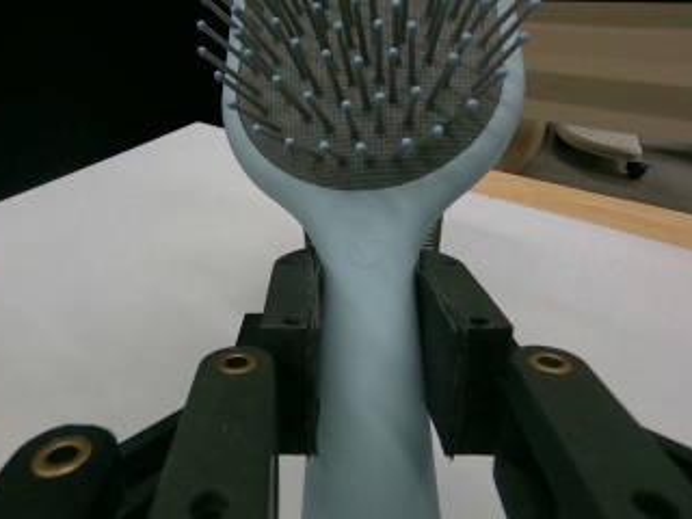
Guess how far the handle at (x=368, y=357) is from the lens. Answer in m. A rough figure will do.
0.08 m
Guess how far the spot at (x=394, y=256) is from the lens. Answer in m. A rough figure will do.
0.08 m
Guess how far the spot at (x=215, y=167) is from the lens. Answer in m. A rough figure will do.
0.50 m
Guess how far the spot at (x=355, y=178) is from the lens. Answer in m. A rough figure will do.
0.08 m
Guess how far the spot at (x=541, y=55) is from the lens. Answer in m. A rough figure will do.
1.29 m
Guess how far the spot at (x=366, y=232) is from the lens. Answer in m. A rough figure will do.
0.08 m
